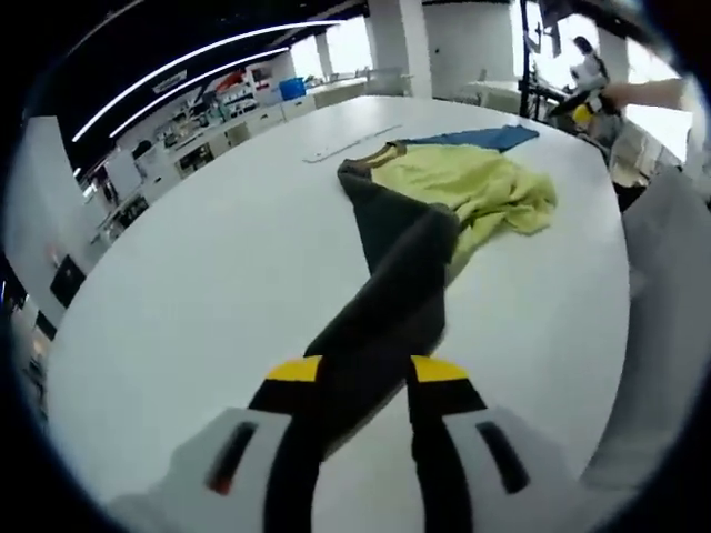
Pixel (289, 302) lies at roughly 8.8 inches from the camera.
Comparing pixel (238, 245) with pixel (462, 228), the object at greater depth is pixel (238, 245).
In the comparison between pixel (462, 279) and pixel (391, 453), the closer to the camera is pixel (391, 453).
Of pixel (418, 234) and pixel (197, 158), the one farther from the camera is pixel (197, 158).
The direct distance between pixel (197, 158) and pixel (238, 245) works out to 183.9 inches.
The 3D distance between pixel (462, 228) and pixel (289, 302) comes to 7.7 inches.
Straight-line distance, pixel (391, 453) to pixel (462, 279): 6.4 inches.
